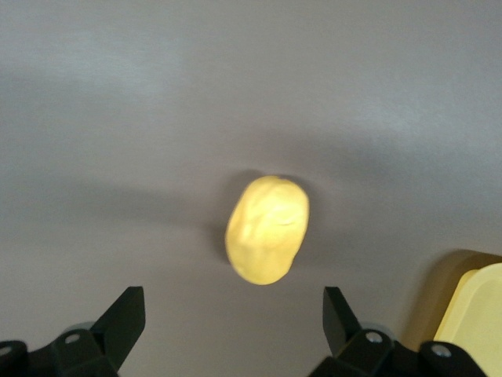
[request] Tell me if the potato is wider than 10 centimetres.
a. No
b. Yes
[reply] a.
[request] Tell me the distance between the camera and the potato.
a. 46.2 centimetres
b. 188.6 centimetres
c. 93.3 centimetres
d. 22.8 centimetres
[reply] d.
